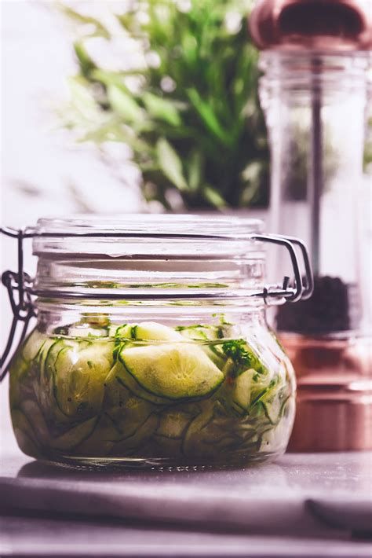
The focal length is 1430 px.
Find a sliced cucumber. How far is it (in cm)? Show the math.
Location: (173, 370)
Endpoints: (119, 359), (222, 380)
Apparent span = √((222 - 119)² + (380 - 359)²) = 105 px
True span ≈ 3.9 cm
Distance from the camera = focal length · true span / apparent span = 1430 · 3.9 / 105 = 53.1 cm
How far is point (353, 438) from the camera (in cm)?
62.0
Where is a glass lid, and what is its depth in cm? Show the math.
Location: (148, 236)
Endpoints: (32, 234), (258, 233)
Apparent span = √((258 - 32)² + (234 - 233)²) = 226 px
True span ≈ 9.0 cm
Distance from the camera = focal length · true span / apparent span = 1430 · 9.0 / 226 = 56.9 cm
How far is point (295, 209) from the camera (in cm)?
64.7
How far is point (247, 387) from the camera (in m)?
0.552
